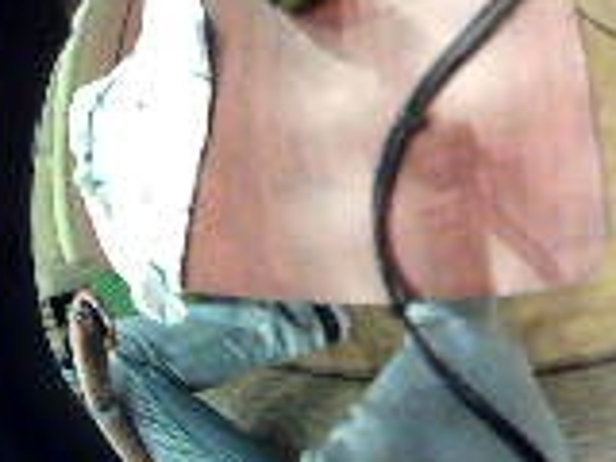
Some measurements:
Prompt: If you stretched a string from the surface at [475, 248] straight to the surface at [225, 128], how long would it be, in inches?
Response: 8.7 inches

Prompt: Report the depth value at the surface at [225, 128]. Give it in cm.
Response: 25.5 centimeters

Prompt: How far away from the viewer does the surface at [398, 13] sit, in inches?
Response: 5.7 inches

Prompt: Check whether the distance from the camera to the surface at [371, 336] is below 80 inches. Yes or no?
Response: yes

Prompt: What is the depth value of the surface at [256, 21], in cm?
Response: 21.6 centimeters

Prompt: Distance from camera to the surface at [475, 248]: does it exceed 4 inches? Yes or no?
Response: yes

